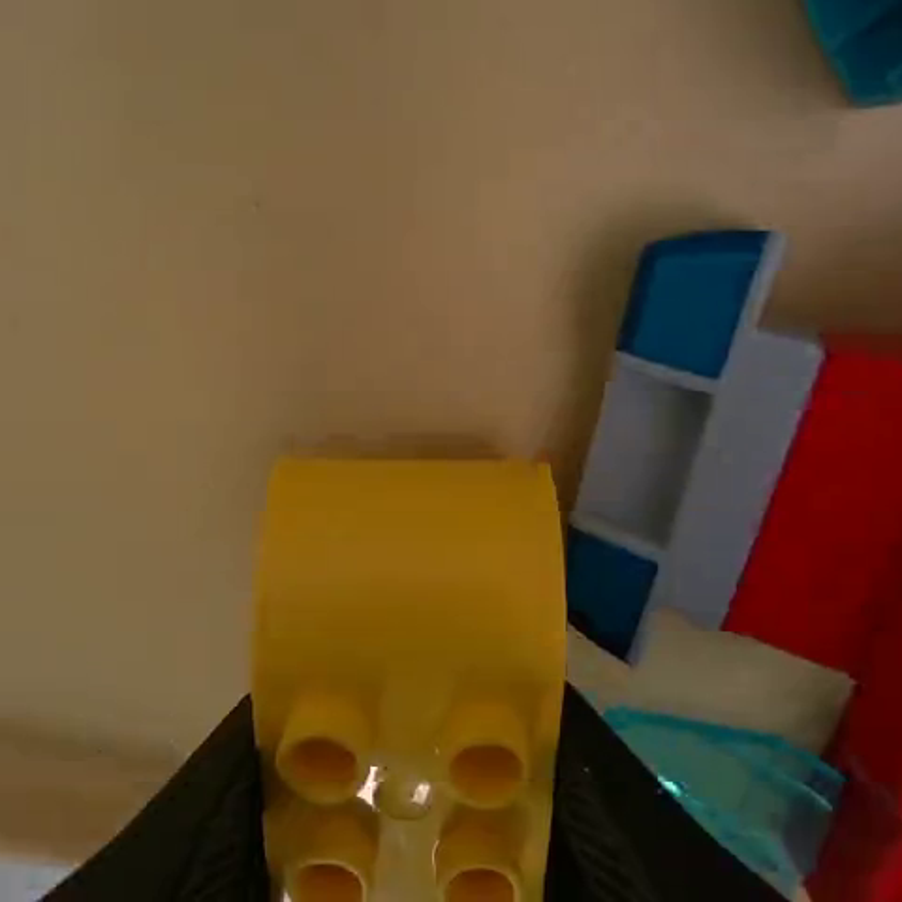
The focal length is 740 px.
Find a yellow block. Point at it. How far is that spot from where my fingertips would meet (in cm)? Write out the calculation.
Where the fingertips would meet: pixel (407, 724), depth: about 9.5 cm
Yellow block: pixel (410, 639), depth: about 7.4 cm
Forward = object depth - fingertip depth = 7.4 - 9.5 = -2.1 cm
Right of the fingertips: about 0.0 cm
Down from the fingertips: about -1.6 cm
Straight-line distance = sqrt(forward^2 + right^2 + down^2) = sqrt((-2.1)^2 + 0.0^2 + (-1.6)^2) = 2.6 cm
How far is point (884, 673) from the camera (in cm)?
6.9
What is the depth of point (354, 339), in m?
0.09
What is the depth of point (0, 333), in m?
0.09
